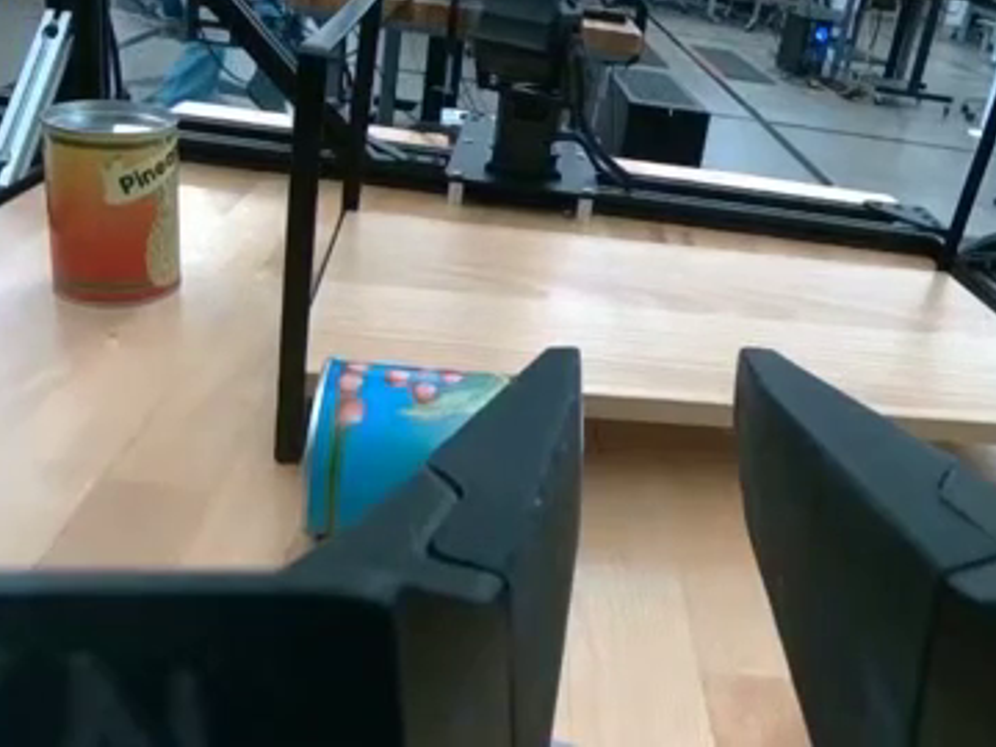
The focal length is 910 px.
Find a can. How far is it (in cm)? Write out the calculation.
Location: (106, 136)
Opposite edges: (108, 100), (117, 301)
Size in pixels = √((117 − 108)² + (301 − 100)²) = 201 px
Actual size ≈ 11.0 cm
Depth = focal length × actual size / size in pixels = 910 × 11.0 / 201 = 49.8 cm
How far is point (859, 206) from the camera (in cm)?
84.1
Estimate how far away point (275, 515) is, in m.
0.358
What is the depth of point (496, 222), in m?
0.702
